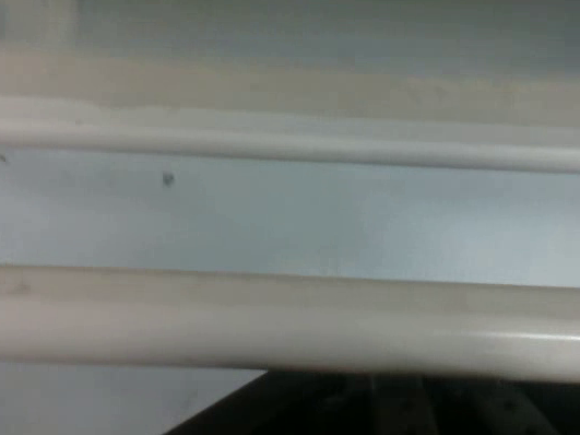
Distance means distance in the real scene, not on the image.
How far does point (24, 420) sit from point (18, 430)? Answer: 0.005 meters.
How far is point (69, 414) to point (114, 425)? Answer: 0.020 meters.
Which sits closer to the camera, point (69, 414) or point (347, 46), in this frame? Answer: Point (69, 414).
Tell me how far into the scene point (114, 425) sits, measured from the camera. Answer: 0.284 meters.
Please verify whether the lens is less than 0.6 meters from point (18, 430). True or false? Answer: True.
